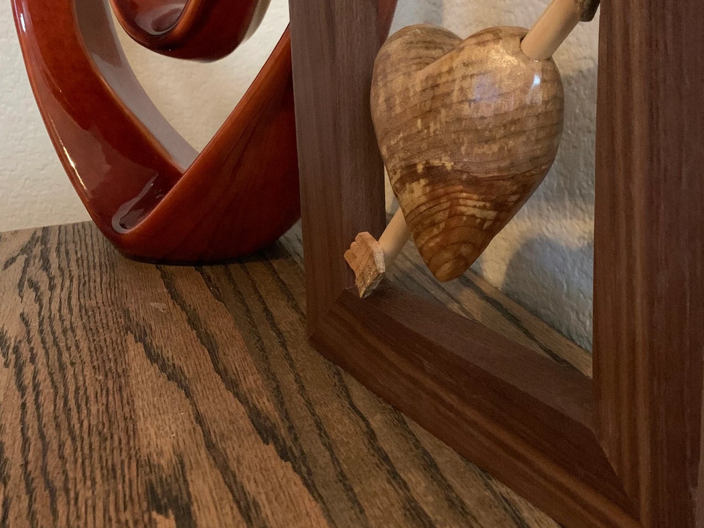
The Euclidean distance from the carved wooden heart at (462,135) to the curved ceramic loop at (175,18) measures 31.6 centimeters.
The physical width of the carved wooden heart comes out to 8.8 centimeters.
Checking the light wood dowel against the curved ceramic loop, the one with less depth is the light wood dowel.
